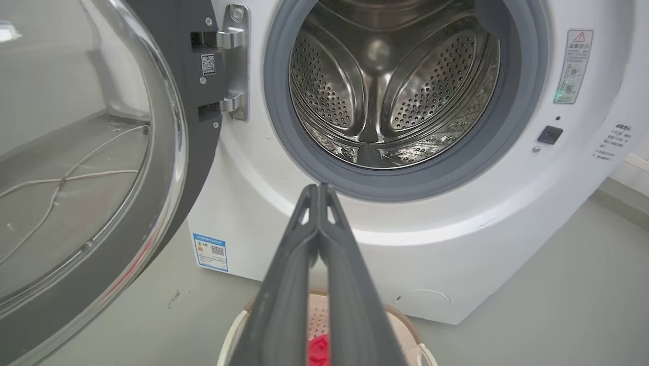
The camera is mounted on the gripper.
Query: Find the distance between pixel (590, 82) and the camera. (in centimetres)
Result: ~27.1 cm
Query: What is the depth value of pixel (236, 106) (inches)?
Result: ~13.0 in
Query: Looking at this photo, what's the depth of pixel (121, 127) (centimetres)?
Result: ~21.5 cm
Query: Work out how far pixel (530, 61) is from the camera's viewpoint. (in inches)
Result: ~10.5 in
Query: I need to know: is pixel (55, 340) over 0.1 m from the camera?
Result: yes
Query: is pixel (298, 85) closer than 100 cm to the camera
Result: yes
